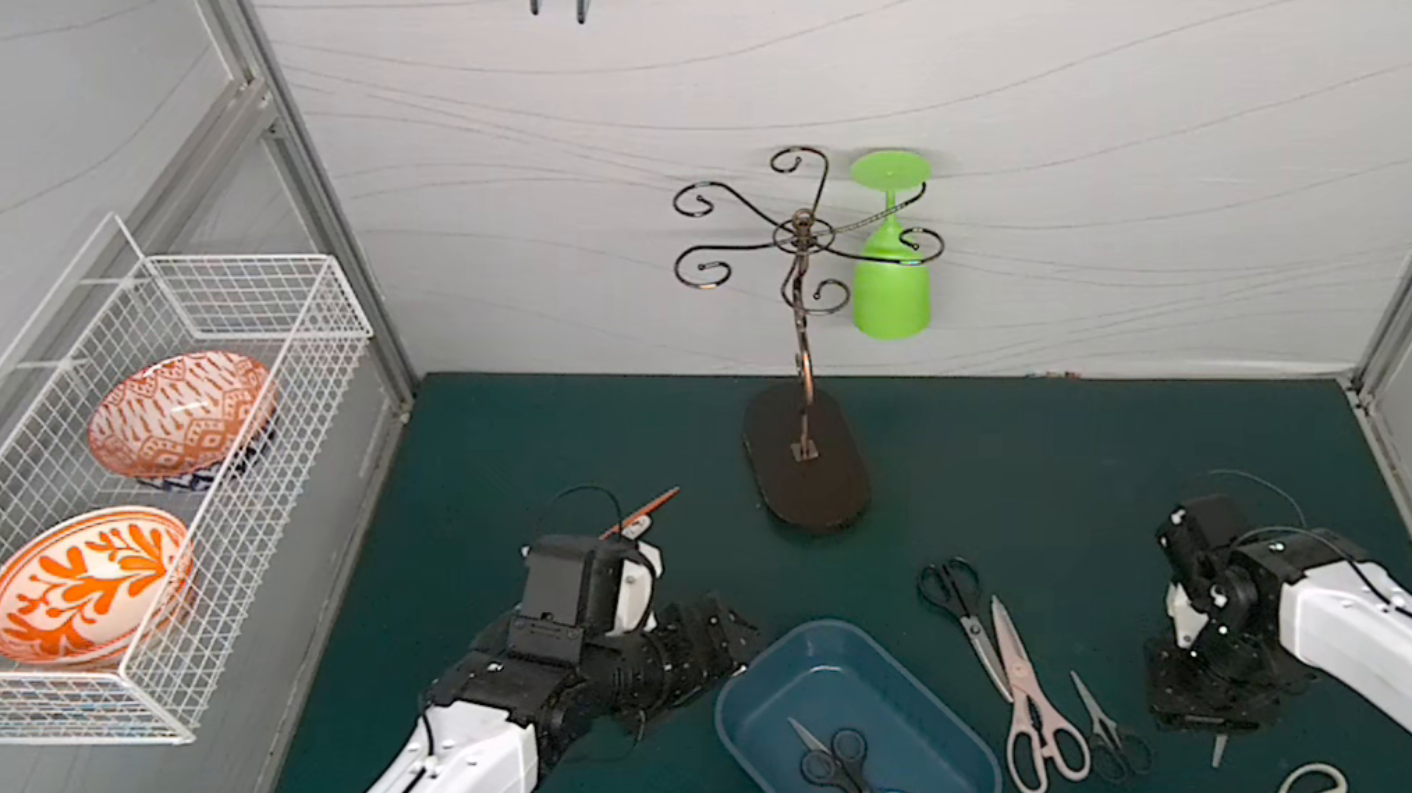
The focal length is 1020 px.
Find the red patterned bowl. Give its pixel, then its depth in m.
(174, 422), 0.739 m
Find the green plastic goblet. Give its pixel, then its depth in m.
(889, 280), 1.007 m
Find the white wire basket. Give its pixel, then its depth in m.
(93, 553), 0.649 m
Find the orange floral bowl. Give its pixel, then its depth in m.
(82, 587), 0.645 m
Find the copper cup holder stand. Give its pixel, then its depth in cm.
(806, 451), 114.7 cm
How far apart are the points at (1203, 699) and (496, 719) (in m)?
0.519
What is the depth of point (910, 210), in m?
0.923
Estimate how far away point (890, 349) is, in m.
1.007
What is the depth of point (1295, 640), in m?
0.636
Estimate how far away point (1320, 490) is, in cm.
113.3
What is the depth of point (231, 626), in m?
0.639
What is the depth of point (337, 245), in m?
1.075
